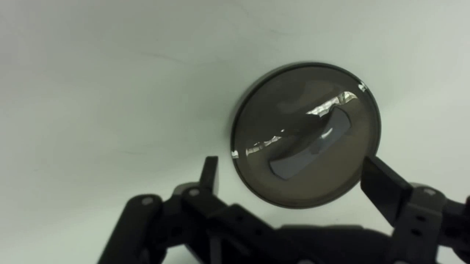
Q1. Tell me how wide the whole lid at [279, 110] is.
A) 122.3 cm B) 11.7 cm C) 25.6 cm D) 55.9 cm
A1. B

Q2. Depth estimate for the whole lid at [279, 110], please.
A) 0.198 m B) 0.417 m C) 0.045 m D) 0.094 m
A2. A

